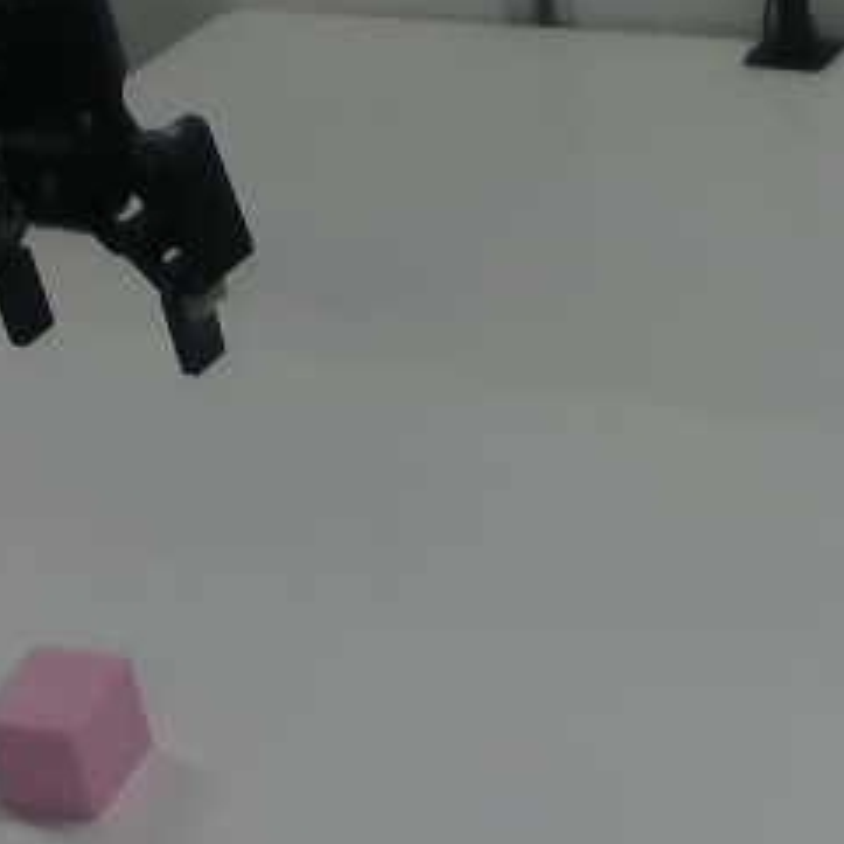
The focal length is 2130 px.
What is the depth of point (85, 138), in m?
0.786
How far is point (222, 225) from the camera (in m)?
0.803
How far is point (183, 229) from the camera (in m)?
0.786
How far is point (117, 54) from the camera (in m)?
0.791
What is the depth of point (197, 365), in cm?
83.3
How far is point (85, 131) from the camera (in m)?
0.785
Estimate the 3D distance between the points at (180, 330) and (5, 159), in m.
0.093
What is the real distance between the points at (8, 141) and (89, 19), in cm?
6.6
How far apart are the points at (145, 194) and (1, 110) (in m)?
0.073
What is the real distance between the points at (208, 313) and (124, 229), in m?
0.047
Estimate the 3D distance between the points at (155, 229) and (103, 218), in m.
0.022
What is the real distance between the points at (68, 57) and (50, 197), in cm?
6.0
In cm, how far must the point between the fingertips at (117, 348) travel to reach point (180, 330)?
5.4
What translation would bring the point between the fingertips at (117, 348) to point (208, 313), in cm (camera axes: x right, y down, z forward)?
4.3, -1.1, -4.3
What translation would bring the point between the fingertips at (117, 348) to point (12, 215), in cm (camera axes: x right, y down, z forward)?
-3.9, -5.2, -1.9
